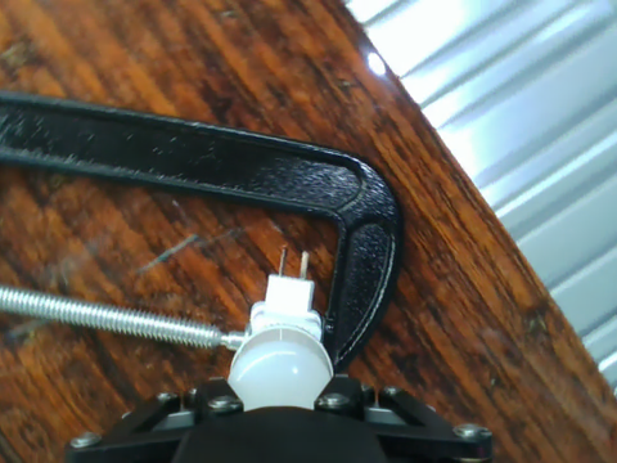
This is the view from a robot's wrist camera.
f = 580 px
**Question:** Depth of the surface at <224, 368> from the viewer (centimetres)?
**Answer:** 36.3 cm

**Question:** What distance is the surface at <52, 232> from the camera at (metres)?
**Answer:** 0.350 m

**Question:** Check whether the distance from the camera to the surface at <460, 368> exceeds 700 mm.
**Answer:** Nope

